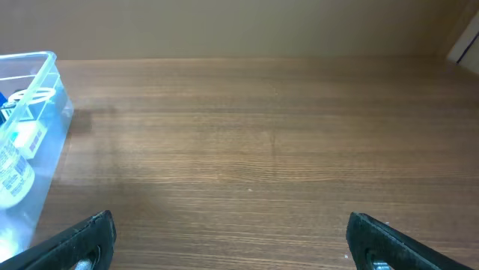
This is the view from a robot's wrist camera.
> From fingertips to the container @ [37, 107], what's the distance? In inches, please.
14.7
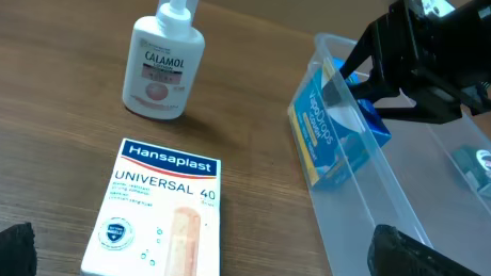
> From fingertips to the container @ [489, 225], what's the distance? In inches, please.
12.0
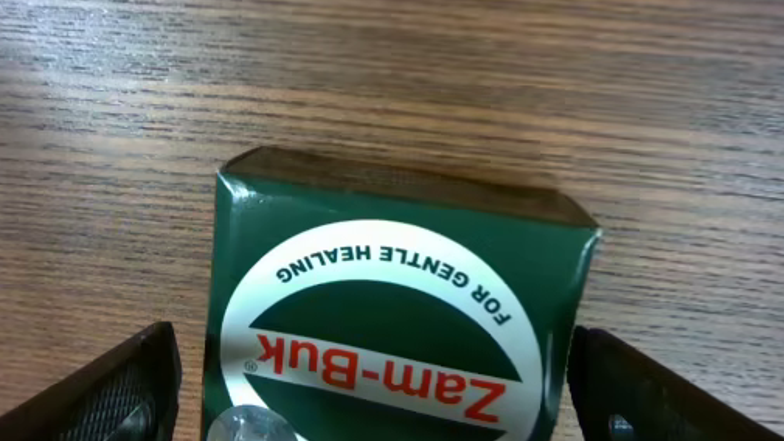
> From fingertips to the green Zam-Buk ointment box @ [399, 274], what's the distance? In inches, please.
0.9
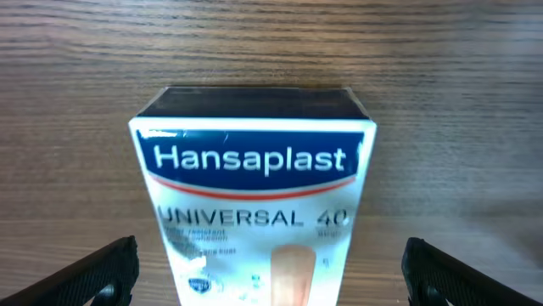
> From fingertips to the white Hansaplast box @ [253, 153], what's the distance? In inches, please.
1.4
